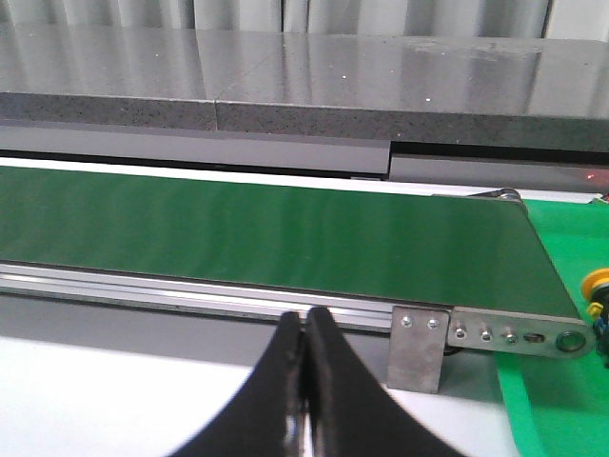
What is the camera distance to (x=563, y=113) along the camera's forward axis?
1.775 feet

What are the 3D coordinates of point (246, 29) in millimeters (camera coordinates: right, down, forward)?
(-136, -469, 1174)

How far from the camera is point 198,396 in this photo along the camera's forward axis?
31.2 cm

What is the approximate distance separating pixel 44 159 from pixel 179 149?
20.5cm

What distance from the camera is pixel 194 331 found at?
36.5cm

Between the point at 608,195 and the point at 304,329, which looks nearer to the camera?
the point at 304,329

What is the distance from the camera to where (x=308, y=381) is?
9.1 centimetres

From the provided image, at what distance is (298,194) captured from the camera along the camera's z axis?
0.416 m

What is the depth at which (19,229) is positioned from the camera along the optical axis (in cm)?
36.2

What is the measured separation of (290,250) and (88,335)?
171 mm

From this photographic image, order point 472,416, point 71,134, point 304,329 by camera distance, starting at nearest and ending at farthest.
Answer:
point 304,329 < point 472,416 < point 71,134

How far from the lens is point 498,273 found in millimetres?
313

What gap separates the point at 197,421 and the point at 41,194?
250 mm

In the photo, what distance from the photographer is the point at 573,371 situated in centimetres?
32.7

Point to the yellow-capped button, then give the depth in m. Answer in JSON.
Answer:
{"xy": [599, 287], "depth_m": 0.369}

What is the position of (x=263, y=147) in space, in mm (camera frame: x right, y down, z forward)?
(-50, -92, 614)

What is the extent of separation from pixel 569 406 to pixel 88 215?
1.224ft

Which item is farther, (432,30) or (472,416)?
(432,30)
